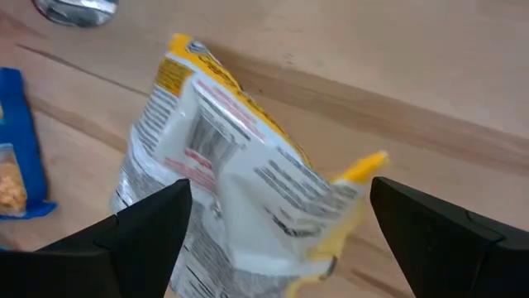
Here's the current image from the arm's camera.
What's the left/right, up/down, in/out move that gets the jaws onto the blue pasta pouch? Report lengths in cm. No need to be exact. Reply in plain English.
The end effector reaches the blue pasta pouch with its fingertips after moving 19 cm left, 5 cm down and 8 cm forward.

